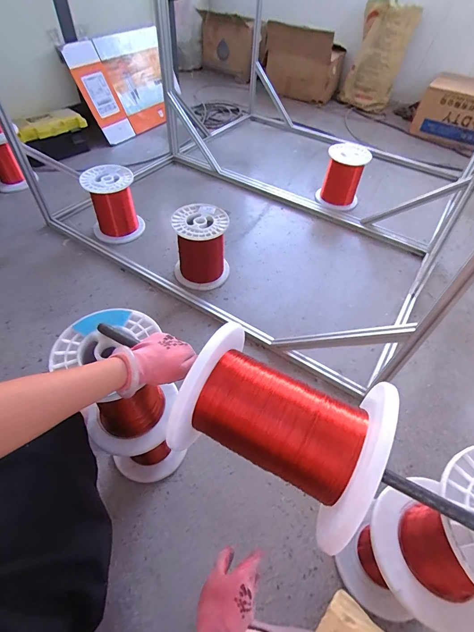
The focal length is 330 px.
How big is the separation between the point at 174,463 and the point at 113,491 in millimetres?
152

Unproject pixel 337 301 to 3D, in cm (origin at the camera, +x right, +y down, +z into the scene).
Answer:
(37.3, -5.2, 121.1)

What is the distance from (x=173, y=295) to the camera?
3.879ft

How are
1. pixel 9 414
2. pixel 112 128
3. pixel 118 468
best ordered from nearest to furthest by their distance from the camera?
pixel 9 414 → pixel 118 468 → pixel 112 128

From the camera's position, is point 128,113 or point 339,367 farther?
point 128,113

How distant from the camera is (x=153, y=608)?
654mm

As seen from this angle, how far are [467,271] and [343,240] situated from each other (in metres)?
0.937

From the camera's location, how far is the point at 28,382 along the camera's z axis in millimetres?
348

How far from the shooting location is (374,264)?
1365 millimetres

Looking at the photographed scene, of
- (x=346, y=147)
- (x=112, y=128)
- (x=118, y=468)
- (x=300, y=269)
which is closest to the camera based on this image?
(x=118, y=468)

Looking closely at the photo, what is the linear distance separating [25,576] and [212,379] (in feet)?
1.032

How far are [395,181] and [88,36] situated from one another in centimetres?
193.5

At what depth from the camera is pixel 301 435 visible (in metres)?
0.393

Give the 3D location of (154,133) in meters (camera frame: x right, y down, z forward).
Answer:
(-0.523, -1.149, 2.054)

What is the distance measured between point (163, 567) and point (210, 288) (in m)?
0.824

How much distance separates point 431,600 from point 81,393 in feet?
1.993

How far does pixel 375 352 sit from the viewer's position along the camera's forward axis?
1.073 meters

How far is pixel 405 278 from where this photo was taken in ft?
4.287

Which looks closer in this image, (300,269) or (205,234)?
(205,234)

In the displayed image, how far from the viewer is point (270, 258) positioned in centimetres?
133.9

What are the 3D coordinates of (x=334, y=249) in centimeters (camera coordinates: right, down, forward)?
(42.4, -29.0, 142.1)

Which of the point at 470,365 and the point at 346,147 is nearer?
the point at 470,365

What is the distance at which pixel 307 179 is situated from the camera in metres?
1.807
